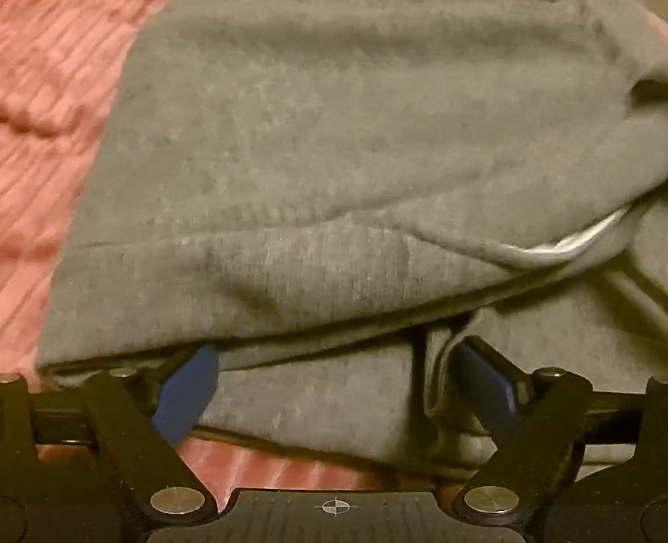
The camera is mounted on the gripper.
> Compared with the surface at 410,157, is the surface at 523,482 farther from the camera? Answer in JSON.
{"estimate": false}
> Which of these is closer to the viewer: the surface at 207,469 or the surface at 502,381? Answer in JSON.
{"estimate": "surface at 502,381"}
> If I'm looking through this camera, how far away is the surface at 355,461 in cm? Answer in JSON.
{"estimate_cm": 15.3}
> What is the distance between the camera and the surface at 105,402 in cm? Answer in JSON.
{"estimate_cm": 8.7}
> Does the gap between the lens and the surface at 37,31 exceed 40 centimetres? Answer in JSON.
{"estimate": false}
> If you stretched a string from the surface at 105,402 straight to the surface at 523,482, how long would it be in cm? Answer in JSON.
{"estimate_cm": 6.9}
